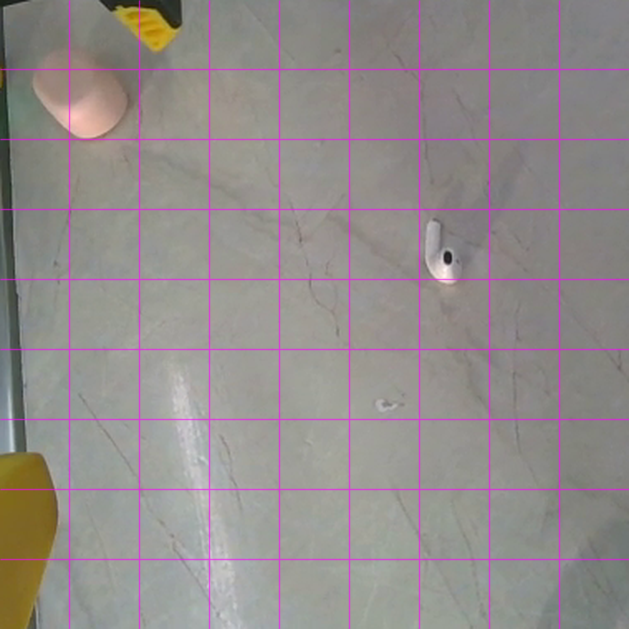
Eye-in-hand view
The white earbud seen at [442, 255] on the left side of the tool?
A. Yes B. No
B
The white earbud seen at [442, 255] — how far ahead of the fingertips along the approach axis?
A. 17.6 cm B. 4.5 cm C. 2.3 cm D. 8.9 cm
A
